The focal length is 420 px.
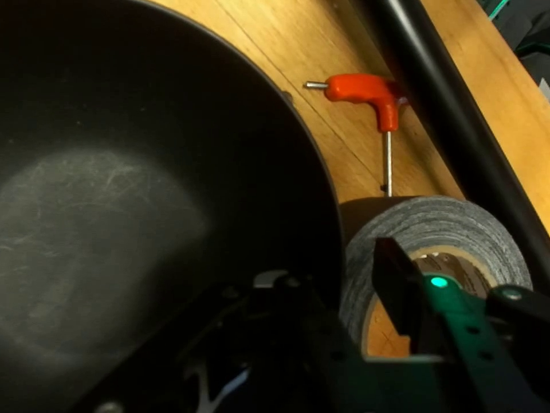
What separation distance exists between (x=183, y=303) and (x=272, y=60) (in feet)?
0.435

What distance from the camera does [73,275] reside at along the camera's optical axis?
183 mm

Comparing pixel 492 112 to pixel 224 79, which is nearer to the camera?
pixel 224 79

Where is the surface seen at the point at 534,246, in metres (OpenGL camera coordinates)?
(0.142, -0.022, -0.232)

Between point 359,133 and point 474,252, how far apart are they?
88 mm

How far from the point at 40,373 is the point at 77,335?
0.020 m

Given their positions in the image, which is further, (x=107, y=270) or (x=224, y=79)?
(x=107, y=270)

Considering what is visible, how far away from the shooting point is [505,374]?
8.2cm

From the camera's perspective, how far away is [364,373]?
81mm

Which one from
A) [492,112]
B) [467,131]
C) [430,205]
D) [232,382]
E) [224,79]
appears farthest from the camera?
[492,112]

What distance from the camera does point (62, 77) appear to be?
148 mm

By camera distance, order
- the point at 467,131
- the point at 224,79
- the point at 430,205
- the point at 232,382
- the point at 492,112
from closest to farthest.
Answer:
the point at 232,382 < the point at 224,79 < the point at 430,205 < the point at 467,131 < the point at 492,112

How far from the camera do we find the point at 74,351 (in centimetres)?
18.2

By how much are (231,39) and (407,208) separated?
0.121 m

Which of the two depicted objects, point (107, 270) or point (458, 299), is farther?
point (107, 270)

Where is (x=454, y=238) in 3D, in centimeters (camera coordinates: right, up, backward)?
(8.4, -1.5, -20.0)

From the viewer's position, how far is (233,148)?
17.0 cm

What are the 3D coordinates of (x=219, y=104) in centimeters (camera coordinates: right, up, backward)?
(-2.0, 3.8, -15.5)

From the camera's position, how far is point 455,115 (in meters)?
0.214

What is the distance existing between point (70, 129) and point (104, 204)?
35 mm

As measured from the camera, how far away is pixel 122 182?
18.7cm

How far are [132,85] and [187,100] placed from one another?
0.021 m

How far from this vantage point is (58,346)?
180mm
